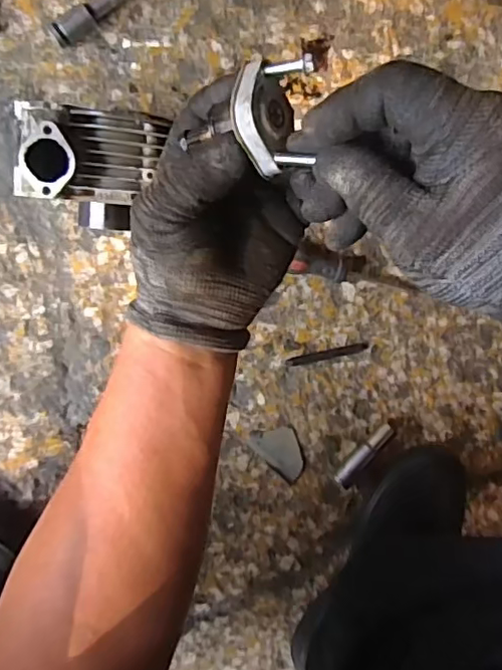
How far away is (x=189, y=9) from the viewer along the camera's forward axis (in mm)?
518

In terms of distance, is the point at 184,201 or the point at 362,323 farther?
the point at 362,323

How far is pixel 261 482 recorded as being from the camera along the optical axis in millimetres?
588

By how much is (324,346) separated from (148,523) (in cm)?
30.9

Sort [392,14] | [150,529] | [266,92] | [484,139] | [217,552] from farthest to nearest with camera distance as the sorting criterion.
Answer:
[217,552], [392,14], [150,529], [266,92], [484,139]

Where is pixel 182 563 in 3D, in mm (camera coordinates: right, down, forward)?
(-35, 117, 311)

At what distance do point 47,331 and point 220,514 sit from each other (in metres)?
0.241

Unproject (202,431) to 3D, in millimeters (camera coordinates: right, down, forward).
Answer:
(-25, 51, 317)

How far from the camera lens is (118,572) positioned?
0.294 metres

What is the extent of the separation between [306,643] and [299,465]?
16.9cm

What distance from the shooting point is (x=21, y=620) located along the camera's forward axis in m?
0.288

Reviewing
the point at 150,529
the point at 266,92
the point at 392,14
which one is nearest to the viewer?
the point at 266,92

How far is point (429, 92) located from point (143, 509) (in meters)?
0.233

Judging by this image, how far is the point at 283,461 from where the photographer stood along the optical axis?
58.4 centimetres

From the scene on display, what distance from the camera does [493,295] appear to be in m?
0.230

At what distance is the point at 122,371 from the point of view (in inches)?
12.61

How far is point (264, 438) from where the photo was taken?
582 mm

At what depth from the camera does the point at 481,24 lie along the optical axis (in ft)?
1.762

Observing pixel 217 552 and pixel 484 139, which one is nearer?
pixel 484 139

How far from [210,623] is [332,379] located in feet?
0.887

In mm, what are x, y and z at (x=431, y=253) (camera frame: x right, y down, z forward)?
(71, -32, 225)

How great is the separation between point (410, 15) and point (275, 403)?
1.301ft

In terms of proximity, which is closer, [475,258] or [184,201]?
[475,258]
